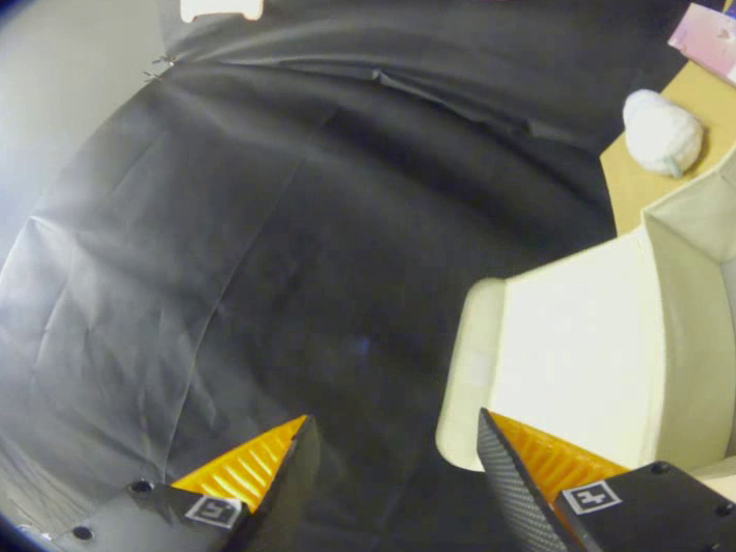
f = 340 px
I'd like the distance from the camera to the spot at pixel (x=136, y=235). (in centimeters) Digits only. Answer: 50.4
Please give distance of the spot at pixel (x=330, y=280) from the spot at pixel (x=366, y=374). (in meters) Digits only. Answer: 0.169
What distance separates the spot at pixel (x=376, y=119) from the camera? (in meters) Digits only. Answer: 0.672
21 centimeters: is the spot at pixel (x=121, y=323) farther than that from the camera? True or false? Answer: true
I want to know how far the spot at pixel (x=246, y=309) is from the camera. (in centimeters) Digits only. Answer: 48.5
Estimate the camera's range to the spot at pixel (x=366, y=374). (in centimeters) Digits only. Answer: 47.4
